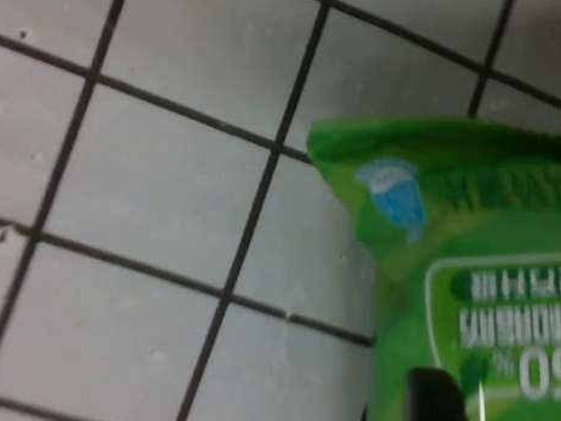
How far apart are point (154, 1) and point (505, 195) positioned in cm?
9.6

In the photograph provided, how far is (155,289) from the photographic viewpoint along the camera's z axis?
7.17 inches

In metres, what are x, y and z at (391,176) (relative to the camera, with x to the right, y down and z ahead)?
(0.025, -0.008, 0.162)

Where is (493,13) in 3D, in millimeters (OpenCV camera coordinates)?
(59, -54, 203)

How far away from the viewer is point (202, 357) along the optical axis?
0.607ft

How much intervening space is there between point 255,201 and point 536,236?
7.0 cm

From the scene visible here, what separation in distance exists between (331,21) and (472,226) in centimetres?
7.1

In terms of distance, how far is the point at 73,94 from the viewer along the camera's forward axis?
0.178 m

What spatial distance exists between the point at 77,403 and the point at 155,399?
0.018 meters

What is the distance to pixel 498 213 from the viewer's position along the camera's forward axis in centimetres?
15.3

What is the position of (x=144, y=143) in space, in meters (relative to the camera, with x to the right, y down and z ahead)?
(-0.033, -0.016, 0.182)

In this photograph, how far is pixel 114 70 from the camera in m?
0.180

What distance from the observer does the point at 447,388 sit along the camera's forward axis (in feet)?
0.330

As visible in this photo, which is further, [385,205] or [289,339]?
[289,339]

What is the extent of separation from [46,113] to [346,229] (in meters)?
0.080

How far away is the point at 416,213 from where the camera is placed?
0.157m

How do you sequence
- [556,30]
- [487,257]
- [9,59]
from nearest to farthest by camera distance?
[487,257]
[9,59]
[556,30]

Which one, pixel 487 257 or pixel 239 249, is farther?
pixel 239 249

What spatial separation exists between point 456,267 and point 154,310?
0.076m

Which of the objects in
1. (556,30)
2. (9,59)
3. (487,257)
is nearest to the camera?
(487,257)

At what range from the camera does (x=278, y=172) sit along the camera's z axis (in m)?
0.189

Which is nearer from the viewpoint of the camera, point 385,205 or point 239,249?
point 385,205

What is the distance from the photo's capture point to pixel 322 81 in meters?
0.192
